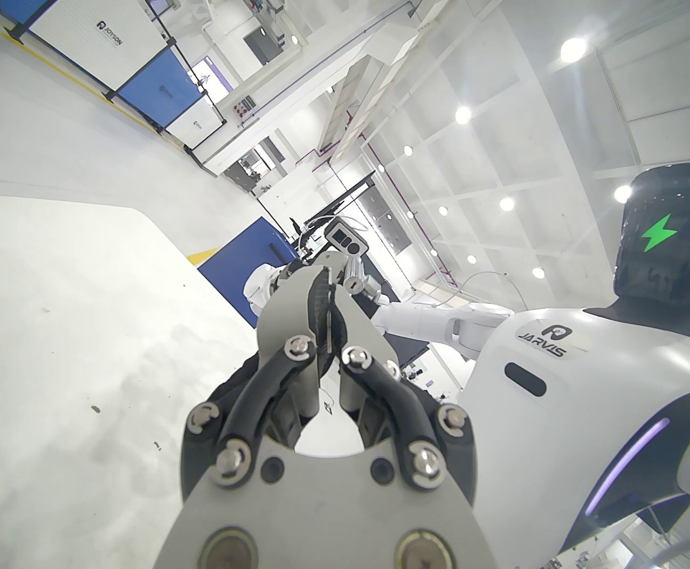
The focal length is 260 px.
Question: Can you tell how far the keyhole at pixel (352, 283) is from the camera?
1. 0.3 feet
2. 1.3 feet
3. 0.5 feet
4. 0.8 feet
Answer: 4

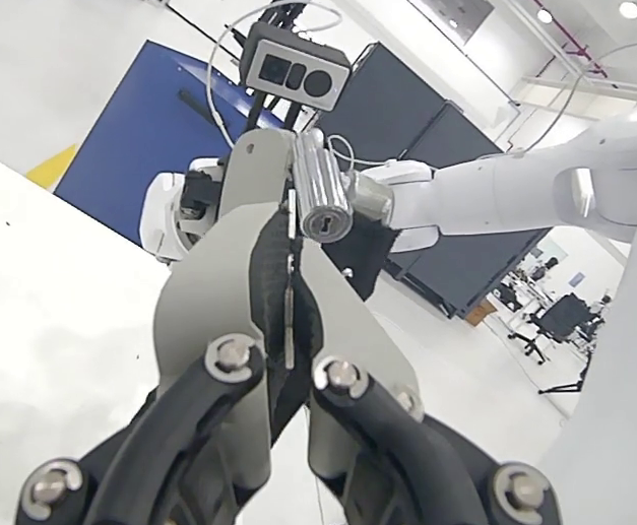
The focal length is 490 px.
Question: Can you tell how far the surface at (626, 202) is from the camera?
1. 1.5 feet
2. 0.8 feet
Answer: 1

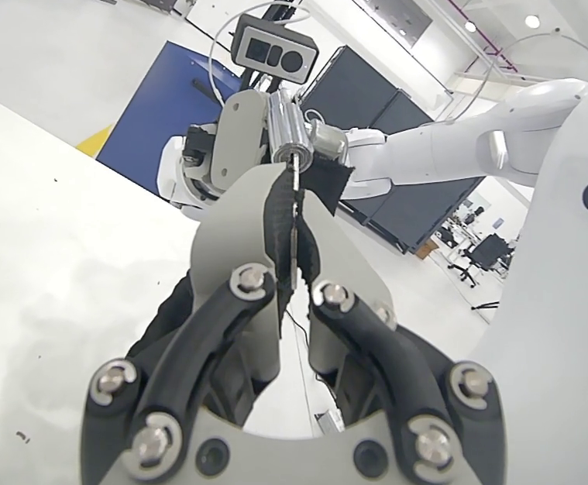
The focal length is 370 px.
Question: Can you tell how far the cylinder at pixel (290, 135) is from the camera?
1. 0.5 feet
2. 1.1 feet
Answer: 1

